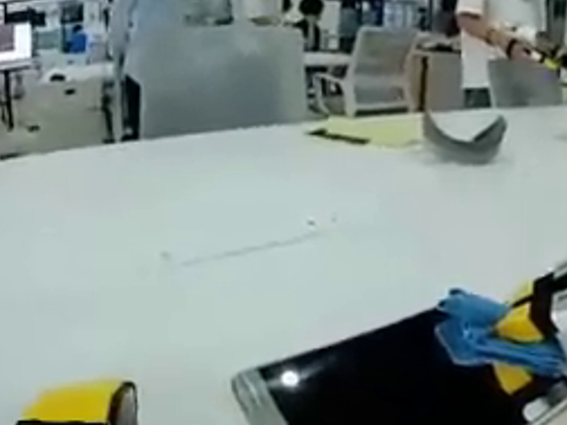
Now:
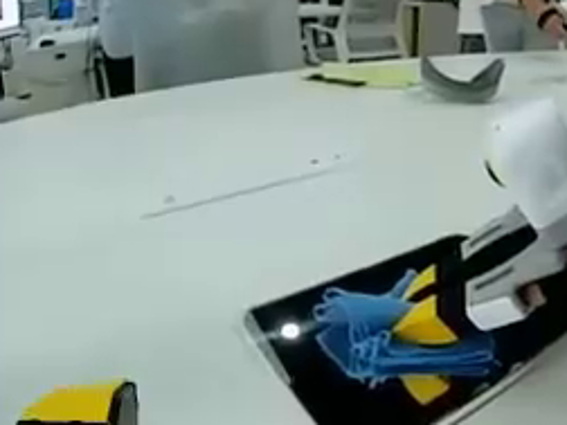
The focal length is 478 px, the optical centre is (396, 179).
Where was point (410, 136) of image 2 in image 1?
[412, 196]
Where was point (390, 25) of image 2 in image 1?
[398, 76]
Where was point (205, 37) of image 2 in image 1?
[213, 85]
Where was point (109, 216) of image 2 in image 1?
[110, 267]
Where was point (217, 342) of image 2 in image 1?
[211, 403]
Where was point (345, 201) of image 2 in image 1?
[344, 263]
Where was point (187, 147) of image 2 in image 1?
[190, 199]
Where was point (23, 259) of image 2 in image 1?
[24, 303]
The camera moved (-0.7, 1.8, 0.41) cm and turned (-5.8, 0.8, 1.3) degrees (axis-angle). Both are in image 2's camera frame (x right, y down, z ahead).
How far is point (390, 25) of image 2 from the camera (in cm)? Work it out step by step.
Match in image 1: (398, 76)
Lens distortion: small
Corrected for the turn = (398, 76) rotated by (5.8, -0.8, -1.3) degrees = (388, 24)
Shift in x = 388 - 390 = -2 px, too small to triangulate
Depth ~ 290.5 cm
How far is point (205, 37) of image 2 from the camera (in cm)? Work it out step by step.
Match in image 1: (213, 85)
Lens distortion: too large to triangulate
Depth ~ 112.2 cm
